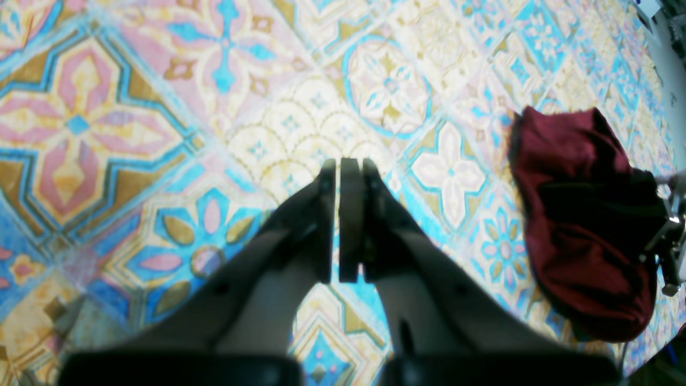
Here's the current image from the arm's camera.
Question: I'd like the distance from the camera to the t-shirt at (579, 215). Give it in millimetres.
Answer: 292 mm

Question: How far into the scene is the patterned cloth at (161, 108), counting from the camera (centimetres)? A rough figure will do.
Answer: 16 cm

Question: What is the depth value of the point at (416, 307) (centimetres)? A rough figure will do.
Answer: 7 cm

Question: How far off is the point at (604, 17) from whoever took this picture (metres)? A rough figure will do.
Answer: 0.49 m

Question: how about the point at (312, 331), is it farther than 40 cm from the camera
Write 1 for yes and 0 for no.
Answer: 0

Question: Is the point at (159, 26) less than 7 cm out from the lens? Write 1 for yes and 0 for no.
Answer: 0

